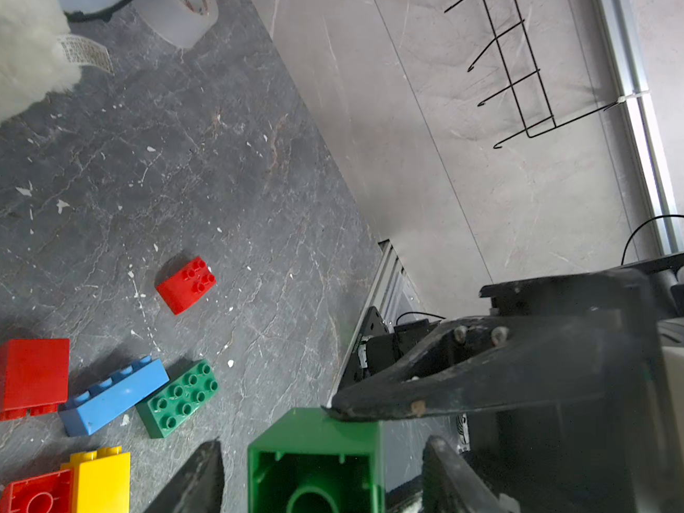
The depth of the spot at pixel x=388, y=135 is 73.9 centimetres.
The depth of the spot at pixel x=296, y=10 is 67.8 centimetres.
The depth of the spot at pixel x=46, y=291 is 24.8 centimetres.
